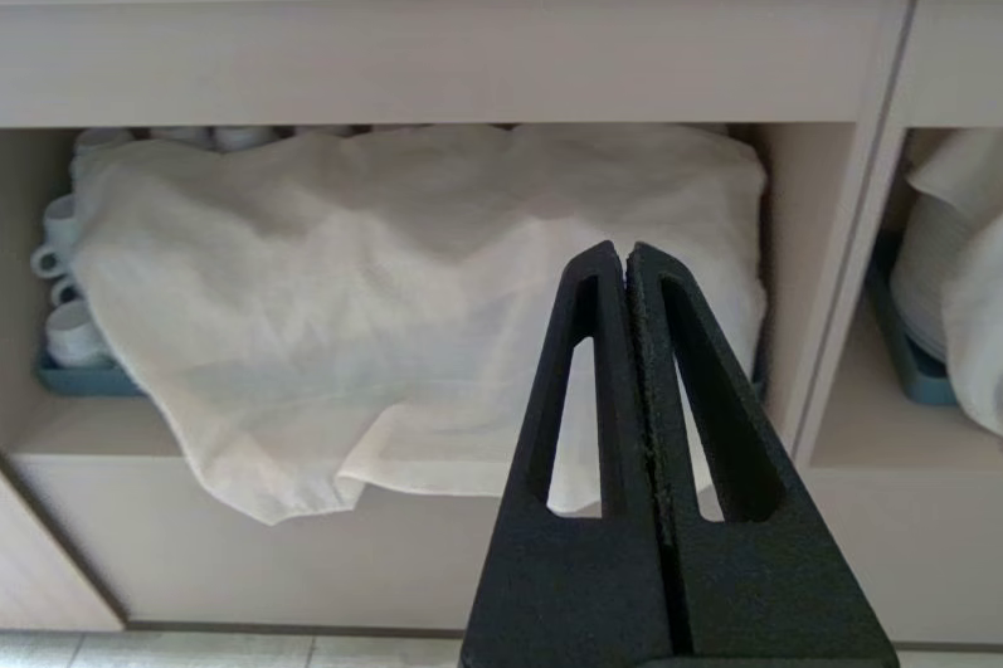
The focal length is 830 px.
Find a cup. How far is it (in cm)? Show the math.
Location: (76, 341)
Opposite edges: (57, 307), (87, 367)
Span in pixels = sqrt((87 - 57)**2 + (367 - 307)**2) = 67 px
Real span ~ 7.2 cm
Distance from the camera = focal length * real span / span in pixels = 830 * 7.2 / 67 = 89.2 cm
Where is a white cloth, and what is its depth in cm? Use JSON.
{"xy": [316, 272], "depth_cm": 80.3}
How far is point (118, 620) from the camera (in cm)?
106.3
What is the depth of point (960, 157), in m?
0.760
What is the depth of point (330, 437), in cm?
85.0
